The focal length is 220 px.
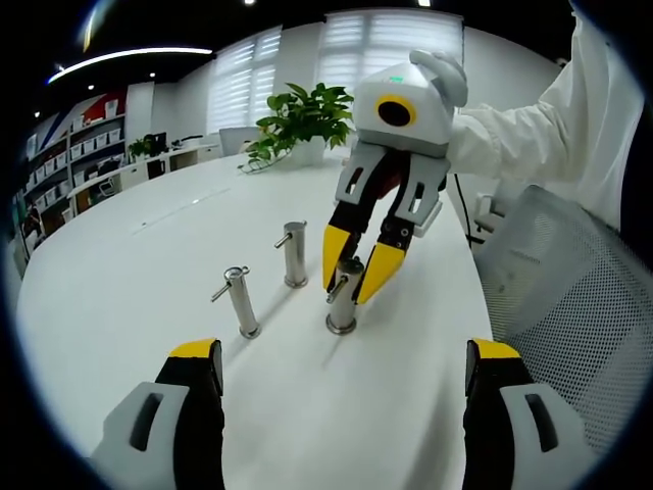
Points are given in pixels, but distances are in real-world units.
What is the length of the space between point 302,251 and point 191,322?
5.06 inches

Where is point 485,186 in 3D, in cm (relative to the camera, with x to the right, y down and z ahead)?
(155.1, -67.8, 189.2)

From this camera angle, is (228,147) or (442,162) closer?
(442,162)

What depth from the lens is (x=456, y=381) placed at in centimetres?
13.3

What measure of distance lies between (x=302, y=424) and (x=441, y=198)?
668 mm

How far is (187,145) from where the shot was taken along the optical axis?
2512 mm

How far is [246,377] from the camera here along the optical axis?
0.126 m

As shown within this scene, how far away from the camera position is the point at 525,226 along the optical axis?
0.226 m

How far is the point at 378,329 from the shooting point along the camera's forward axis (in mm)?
181

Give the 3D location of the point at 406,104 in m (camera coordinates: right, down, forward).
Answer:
(0.040, -0.089, 0.107)

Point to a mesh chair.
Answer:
(571, 307)

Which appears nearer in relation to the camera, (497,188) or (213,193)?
(213,193)

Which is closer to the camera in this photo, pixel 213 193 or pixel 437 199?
pixel 437 199

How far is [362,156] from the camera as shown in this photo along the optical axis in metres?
0.168

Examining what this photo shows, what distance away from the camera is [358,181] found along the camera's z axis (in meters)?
0.166

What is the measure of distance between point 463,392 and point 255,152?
805 millimetres

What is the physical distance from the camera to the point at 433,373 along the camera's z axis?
0.142m

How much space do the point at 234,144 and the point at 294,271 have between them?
5.268 ft
